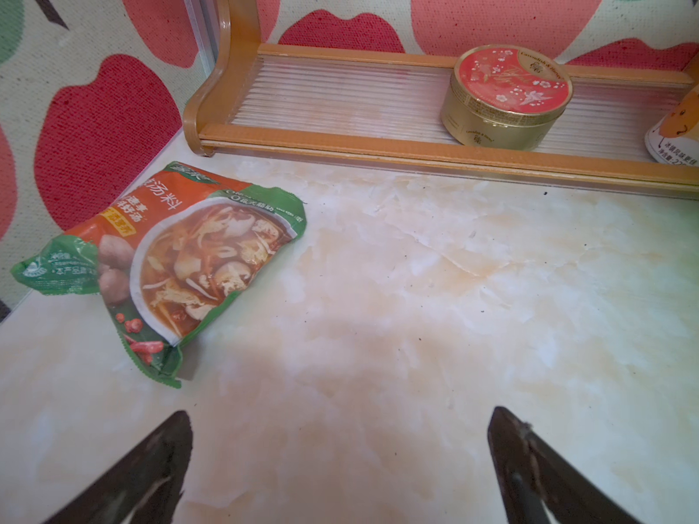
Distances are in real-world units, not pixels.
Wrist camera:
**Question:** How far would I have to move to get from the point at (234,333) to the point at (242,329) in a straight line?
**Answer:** 0.5 cm

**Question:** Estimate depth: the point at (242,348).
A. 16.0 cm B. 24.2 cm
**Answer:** A.

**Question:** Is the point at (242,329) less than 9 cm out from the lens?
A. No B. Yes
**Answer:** A.

